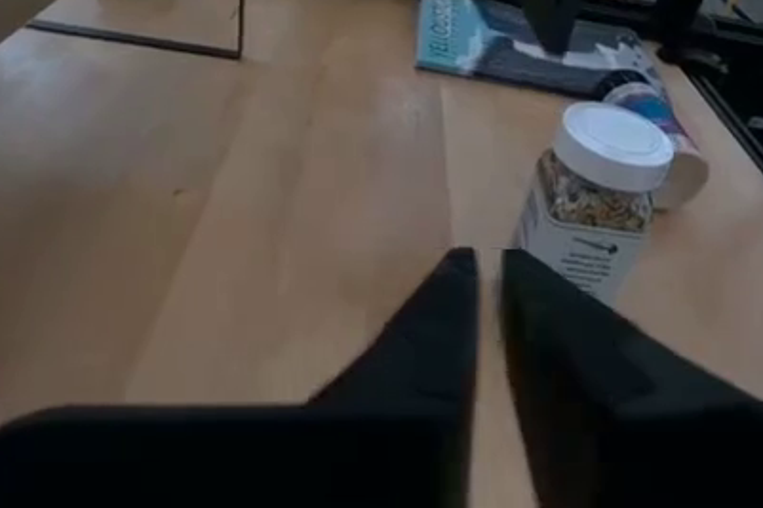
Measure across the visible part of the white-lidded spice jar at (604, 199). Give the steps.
Actual span: about 4.9 cm
Opposite edges: (536, 168), (650, 221)
Span in pixels = sqrt((650 - 536)^2 + (221 - 168)^2) = 126 px
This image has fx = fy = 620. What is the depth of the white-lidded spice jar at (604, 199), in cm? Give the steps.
Depth = focal length * actual span / span in pixels = 620 * 4.9 / 126 = 24.1 cm
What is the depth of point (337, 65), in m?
0.468
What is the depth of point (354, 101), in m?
0.430
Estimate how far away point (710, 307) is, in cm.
32.9
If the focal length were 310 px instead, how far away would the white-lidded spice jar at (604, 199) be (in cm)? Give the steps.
Depth = focal length * actual span / span in pixels = 310 * 4.9 / 126 = 12.1 cm
